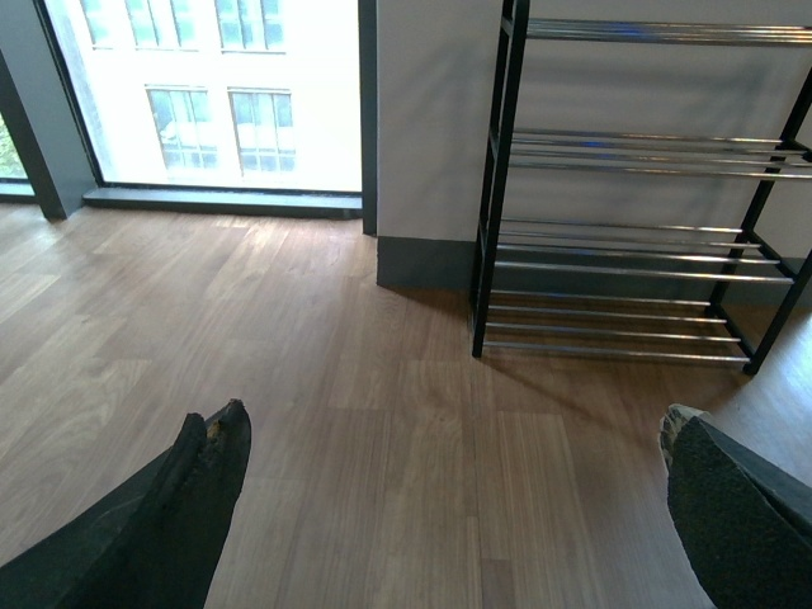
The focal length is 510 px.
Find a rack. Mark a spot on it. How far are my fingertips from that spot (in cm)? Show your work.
Where the fingertips would meet: at (449, 418), depth ≈ 10.2 cm
Rack: at (712, 256), depth ≈ 99.1 cm
Forward = object depth − fingertip depth = 99.1 − 10.2 = 88.9 cm
Right of the fingertips ≈ 59.7 cm
Down from the fingertips ≈ -13.0 cm
Total distance = √(forward² + right² + down²) = √(88.9² + 59.7² + (-13.0)²) = 107.9 cm
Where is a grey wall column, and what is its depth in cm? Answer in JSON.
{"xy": [41, 121], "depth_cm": 131.9}
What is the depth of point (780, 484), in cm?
7.5
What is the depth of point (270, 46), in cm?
134.8
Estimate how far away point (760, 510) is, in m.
0.073
